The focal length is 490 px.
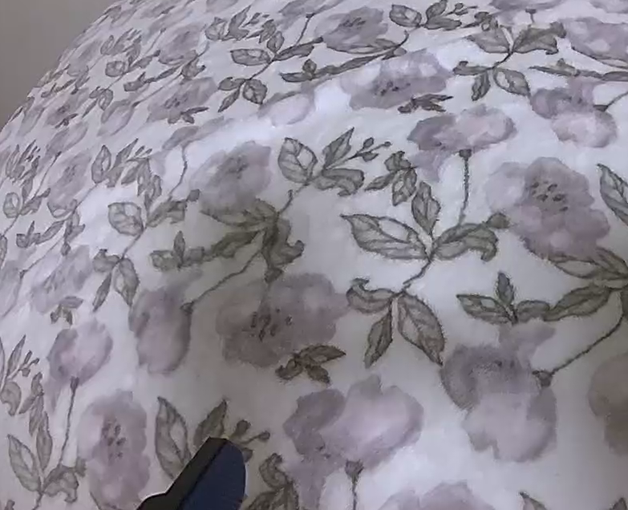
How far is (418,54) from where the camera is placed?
0.348 metres

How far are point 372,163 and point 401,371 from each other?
142 mm

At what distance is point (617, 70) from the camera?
0.298 metres

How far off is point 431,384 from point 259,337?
101 millimetres

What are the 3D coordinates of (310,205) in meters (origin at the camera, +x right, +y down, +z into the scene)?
(-0.003, -0.031, 0.314)

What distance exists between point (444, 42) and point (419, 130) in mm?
89

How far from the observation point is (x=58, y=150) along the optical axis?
48.4cm

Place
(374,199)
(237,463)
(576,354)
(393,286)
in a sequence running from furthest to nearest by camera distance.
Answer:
1. (374,199)
2. (393,286)
3. (576,354)
4. (237,463)

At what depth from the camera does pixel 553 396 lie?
20.4cm

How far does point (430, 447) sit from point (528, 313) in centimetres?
8.4

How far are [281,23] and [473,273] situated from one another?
1.131ft

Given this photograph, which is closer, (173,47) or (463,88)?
(463,88)

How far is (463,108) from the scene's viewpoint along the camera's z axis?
12.57 inches

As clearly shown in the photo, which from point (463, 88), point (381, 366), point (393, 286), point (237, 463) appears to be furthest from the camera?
point (463, 88)

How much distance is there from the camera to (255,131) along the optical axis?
36.4 cm

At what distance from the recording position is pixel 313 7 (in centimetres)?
46.2

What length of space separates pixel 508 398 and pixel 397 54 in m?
0.285

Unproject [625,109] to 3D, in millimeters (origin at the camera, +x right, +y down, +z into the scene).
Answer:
(204, -106, 276)

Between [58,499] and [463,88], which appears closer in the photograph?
[58,499]

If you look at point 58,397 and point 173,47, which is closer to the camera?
point 58,397

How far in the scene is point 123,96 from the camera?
49.0 cm

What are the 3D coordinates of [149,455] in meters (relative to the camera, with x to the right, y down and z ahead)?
(-0.101, 0.111, 0.260)

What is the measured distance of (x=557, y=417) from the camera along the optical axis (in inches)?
7.81
